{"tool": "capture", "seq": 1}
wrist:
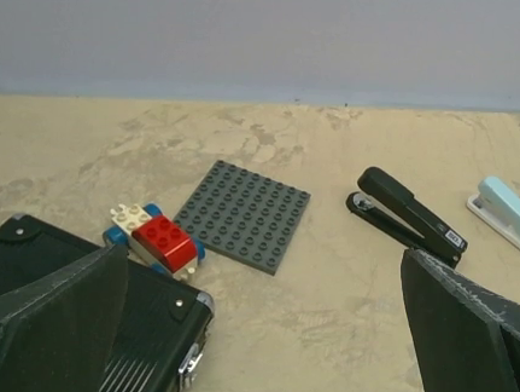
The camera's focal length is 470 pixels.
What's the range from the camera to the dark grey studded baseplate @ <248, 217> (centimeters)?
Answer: 54.2
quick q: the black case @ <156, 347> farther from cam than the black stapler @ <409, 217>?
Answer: no
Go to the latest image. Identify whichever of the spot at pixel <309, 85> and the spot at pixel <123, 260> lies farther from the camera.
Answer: spot at pixel <309, 85>
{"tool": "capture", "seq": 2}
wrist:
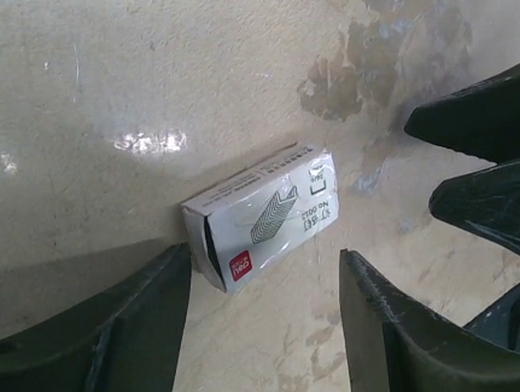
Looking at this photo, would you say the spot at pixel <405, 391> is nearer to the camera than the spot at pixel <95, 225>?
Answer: yes
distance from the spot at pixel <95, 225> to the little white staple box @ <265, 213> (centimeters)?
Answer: 5.3
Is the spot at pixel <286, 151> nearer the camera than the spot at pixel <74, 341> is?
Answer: no
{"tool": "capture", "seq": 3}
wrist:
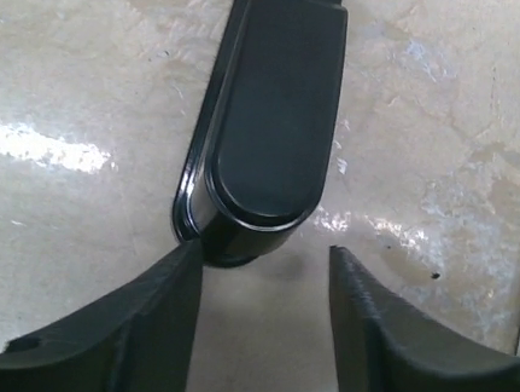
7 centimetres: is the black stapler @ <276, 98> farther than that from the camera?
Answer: yes
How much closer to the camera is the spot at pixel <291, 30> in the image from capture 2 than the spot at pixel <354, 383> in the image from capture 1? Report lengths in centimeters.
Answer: 26.8
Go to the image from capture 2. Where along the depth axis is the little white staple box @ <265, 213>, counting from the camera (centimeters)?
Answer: 15.8
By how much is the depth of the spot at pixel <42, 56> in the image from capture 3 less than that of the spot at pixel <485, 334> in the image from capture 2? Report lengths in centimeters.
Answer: 20.9
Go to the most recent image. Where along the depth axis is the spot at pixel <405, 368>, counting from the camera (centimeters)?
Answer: 6.0
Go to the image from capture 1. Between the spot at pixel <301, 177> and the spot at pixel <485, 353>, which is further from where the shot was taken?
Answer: spot at pixel <301, 177>
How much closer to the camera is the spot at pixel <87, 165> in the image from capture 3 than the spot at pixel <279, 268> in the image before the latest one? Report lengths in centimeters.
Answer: 3.6
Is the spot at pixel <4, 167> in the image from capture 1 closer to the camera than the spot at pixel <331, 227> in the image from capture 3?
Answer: no
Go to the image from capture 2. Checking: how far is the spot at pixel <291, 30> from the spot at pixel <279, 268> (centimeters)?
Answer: 9.3
